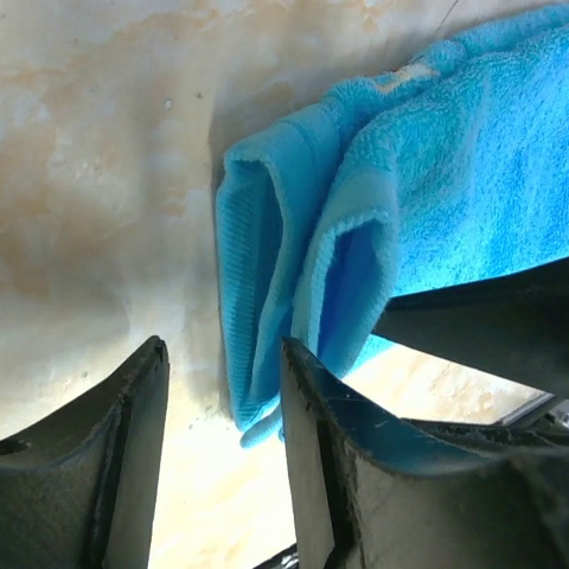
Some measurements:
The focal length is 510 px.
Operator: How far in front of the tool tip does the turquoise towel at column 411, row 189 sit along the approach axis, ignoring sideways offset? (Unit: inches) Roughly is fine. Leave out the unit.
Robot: 2
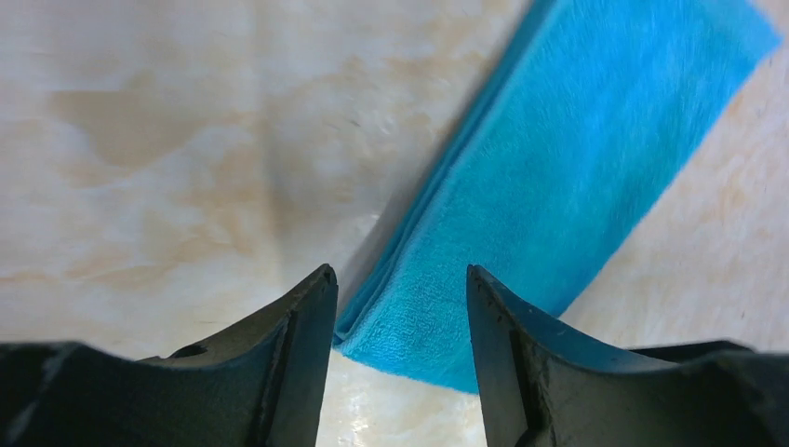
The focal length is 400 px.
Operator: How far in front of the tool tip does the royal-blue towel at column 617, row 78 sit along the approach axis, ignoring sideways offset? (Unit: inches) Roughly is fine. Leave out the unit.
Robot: 4
